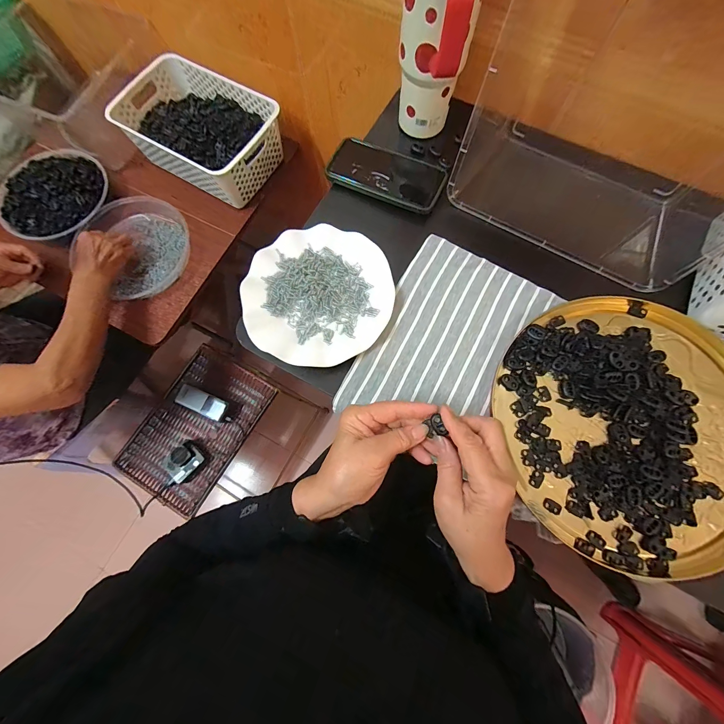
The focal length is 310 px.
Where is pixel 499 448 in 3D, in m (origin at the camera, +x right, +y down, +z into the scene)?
(0.121, 0.076, 0.273)

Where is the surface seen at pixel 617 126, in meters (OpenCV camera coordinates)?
(0.355, -0.327, 0.431)

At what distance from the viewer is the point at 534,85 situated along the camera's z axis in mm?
430

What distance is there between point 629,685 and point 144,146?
5.773 ft

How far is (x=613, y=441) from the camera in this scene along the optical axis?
34.7cm

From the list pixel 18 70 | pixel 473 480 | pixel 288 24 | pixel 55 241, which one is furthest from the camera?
pixel 18 70

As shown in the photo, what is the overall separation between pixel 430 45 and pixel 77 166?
759 mm

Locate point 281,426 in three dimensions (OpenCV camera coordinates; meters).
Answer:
(-0.304, 0.244, 1.172)

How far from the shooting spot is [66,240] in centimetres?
66.3

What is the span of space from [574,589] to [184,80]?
1.782 metres

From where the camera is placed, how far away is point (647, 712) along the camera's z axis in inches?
36.20

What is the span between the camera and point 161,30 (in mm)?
694

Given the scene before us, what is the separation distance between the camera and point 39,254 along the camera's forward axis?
64.5 cm

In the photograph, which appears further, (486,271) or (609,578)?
(609,578)

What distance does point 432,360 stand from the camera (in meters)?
0.378

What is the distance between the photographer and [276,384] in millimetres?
1163

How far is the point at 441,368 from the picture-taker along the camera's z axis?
37.6 centimetres

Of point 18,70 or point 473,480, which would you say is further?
point 18,70

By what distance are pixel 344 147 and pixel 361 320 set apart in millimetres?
288

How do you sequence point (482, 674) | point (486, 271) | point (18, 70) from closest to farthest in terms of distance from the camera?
point (482, 674), point (486, 271), point (18, 70)

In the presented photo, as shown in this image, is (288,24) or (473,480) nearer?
(473,480)

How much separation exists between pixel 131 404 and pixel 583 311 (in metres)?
1.087

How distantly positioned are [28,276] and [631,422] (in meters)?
1.043
